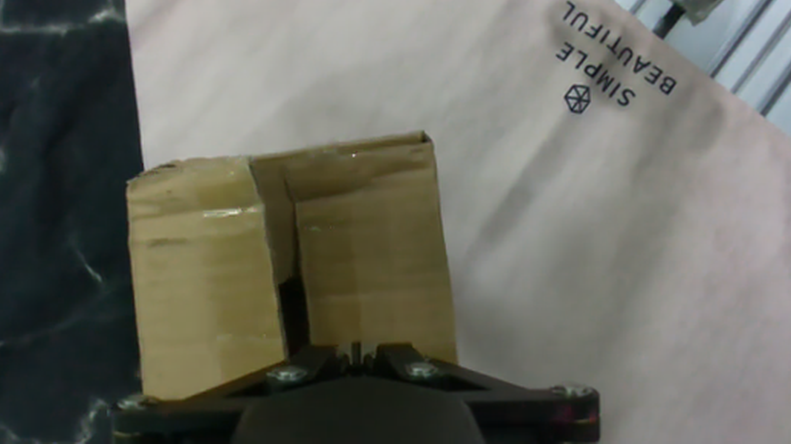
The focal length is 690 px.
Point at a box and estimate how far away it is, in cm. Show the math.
Location: (335, 240)
Opposite edges: (134, 285), (443, 248)
Span in pixels = sqrt((443 - 134)^2 + (285 - 248)^2) = 311 px
Actual span ≈ 11.5 cm
Depth = focal length * actual span / span in pixels = 690 * 11.5 / 311 = 25.5 cm
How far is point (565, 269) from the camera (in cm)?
40.9
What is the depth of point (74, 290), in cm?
38.0
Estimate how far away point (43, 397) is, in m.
0.375
